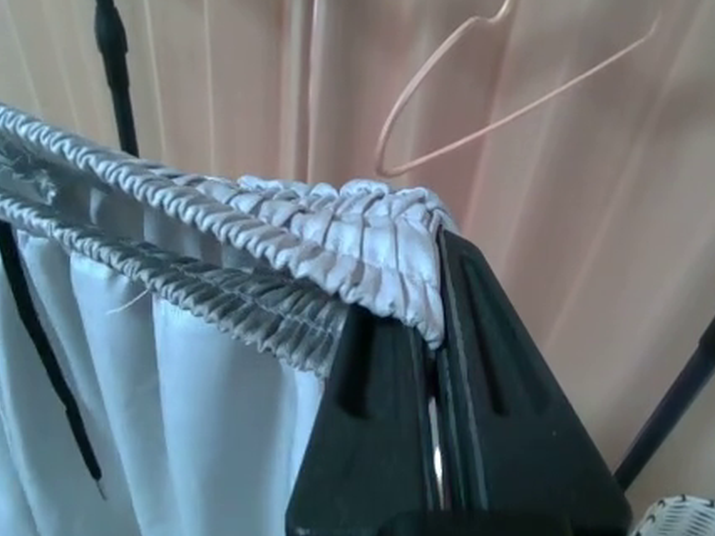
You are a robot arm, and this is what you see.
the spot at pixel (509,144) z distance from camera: 71.8 cm
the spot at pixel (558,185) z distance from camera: 71.4 cm
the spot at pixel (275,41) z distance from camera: 80.7 cm
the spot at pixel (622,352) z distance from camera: 81.7 cm
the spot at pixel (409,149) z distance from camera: 78.5 cm
